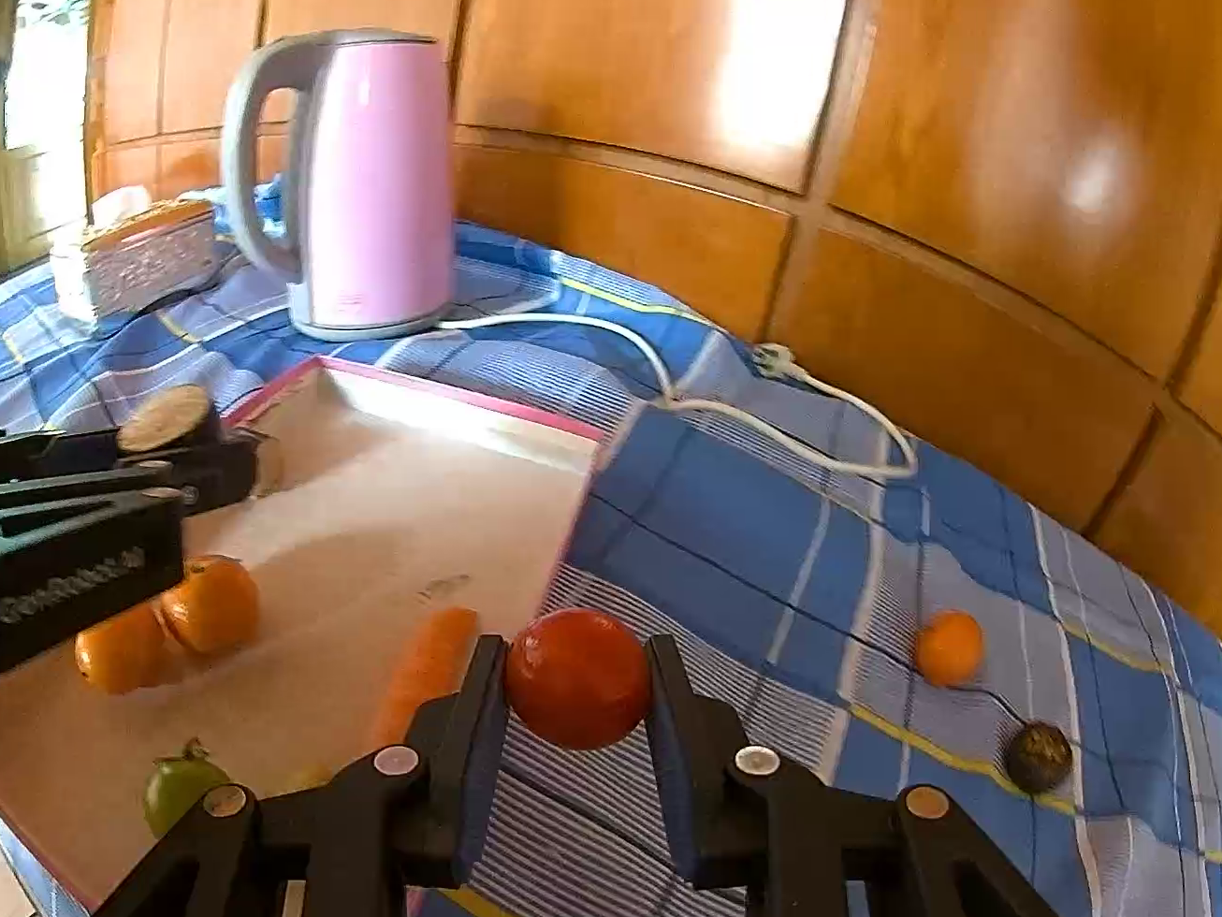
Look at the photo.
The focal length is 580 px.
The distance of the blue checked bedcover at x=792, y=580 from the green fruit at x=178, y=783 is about 0.286 meters.
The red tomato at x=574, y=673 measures 0.028 meters across.
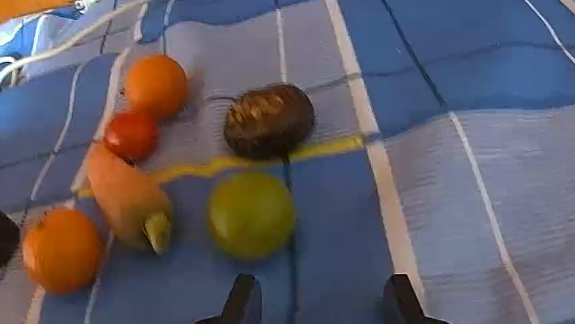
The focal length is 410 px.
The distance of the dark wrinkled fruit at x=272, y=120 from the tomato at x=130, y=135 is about 0.084 meters.
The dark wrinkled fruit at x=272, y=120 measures 0.043 meters across.
